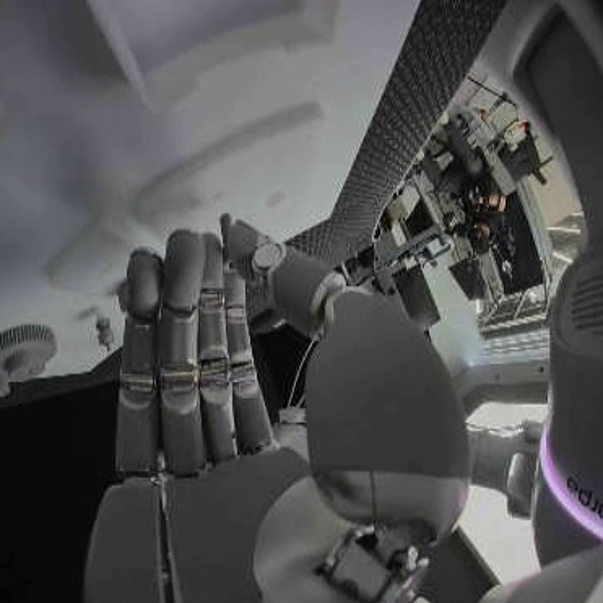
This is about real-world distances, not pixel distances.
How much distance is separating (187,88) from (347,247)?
1.601ft

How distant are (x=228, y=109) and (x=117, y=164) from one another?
5.5 centimetres

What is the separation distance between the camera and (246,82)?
0.256ft

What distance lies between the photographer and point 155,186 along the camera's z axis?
3.67 inches

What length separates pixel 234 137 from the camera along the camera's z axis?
0.099m

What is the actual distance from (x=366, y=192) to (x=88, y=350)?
397mm

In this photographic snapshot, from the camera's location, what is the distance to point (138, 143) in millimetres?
70

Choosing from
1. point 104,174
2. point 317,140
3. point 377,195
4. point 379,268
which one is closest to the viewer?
point 104,174

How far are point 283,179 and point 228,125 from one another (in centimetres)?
7.0

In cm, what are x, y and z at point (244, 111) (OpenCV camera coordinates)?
(-2.5, -7.5, 9.1)

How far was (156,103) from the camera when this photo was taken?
6.2 centimetres

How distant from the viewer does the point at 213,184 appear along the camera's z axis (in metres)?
0.117

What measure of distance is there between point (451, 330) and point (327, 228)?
3926mm

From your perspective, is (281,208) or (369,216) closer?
(281,208)

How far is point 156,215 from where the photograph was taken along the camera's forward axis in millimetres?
110

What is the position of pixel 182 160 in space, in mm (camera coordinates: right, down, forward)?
(-58, -59, 92)

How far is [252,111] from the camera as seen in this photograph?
0.093m

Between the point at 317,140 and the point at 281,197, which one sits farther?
the point at 281,197

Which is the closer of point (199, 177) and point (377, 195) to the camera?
point (199, 177)

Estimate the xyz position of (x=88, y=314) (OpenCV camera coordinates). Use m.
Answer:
(-0.183, 0.005, 0.132)

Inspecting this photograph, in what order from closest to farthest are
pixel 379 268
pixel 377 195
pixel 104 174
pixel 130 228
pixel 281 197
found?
pixel 104 174 → pixel 130 228 → pixel 281 197 → pixel 377 195 → pixel 379 268

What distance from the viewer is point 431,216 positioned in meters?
1.202

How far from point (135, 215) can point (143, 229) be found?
1.3 centimetres
